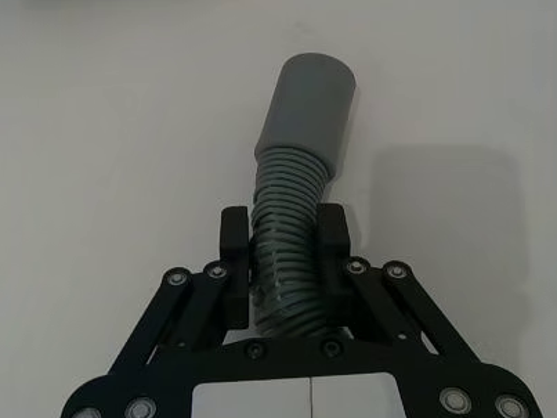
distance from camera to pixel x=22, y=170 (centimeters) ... 20.5
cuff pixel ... x=310, y=107
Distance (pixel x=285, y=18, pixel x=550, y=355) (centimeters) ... 15.2
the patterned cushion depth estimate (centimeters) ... not in frame
